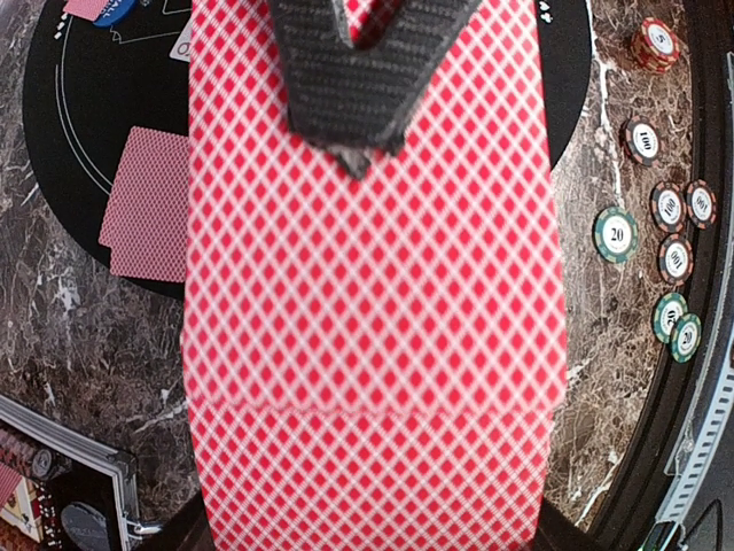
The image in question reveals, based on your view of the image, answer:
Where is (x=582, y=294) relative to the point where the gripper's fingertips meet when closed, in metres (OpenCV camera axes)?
(0.151, -0.042, 0.146)

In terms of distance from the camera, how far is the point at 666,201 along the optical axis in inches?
9.05

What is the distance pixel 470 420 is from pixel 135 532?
1.016 feet

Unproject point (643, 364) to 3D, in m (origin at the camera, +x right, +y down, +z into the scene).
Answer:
(0.219, 0.066, 0.240)

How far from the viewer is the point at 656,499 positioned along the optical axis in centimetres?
24.4

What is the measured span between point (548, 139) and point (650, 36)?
0.14 m

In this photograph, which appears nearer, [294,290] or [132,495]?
[294,290]

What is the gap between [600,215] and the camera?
23.4 cm

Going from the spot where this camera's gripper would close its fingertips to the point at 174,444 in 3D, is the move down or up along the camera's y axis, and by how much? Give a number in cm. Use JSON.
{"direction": "down", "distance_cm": 7.0}

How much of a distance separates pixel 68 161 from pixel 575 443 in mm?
442

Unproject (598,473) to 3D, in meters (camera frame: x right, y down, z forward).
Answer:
(0.192, 0.156, 0.245)

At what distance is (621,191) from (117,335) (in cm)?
37.8

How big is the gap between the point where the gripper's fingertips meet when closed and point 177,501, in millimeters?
249

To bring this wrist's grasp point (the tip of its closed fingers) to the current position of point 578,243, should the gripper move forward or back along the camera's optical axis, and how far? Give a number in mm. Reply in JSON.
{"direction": "forward", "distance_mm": 144}

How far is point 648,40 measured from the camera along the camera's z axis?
0.20 metres

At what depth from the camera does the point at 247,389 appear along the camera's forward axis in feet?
0.20

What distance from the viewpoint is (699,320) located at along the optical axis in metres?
0.23

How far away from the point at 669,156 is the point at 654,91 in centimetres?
5.5

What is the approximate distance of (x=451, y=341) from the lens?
2.25 inches

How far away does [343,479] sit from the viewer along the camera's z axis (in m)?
0.06

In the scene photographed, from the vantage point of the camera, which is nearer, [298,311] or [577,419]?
[298,311]

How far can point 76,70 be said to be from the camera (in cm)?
23.6

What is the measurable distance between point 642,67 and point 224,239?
341 millimetres

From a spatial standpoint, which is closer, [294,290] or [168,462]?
[294,290]

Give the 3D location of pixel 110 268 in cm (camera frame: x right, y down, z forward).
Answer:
(-17.5, -0.6, 24.2)
